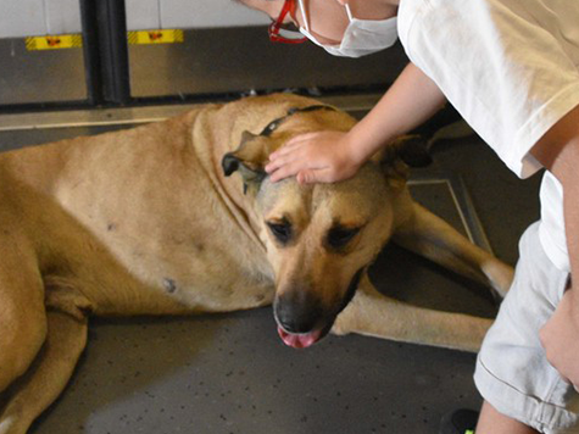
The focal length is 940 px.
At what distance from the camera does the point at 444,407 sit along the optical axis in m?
2.55

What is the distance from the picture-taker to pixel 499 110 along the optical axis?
131 cm

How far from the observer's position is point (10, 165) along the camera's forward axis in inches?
106

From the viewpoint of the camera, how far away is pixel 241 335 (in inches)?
108

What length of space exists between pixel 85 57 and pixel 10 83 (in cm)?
32

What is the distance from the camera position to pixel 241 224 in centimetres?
261

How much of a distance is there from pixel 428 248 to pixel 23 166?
48.3 inches

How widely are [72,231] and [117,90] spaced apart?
3.80ft

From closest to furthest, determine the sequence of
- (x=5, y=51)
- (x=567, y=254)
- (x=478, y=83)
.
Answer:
(x=478, y=83), (x=567, y=254), (x=5, y=51)

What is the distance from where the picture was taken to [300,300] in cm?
233

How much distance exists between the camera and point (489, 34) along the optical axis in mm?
1286

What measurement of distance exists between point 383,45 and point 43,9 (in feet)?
6.55

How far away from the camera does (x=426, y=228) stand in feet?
9.38

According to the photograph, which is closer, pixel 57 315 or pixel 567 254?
pixel 567 254

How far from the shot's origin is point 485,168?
11.2 feet

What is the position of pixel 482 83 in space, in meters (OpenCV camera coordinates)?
(0.27, -0.19, 1.32)

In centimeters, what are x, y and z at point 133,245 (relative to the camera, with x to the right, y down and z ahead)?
(-44, 8, 263)

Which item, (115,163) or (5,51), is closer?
(115,163)

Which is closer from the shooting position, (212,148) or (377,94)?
(212,148)

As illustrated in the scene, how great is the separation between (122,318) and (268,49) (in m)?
1.33

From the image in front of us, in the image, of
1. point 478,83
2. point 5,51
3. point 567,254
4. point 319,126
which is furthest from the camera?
point 5,51

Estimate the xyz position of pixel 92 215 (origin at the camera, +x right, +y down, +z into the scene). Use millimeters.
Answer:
(-553, -6, 2630)

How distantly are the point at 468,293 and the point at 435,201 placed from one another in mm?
467
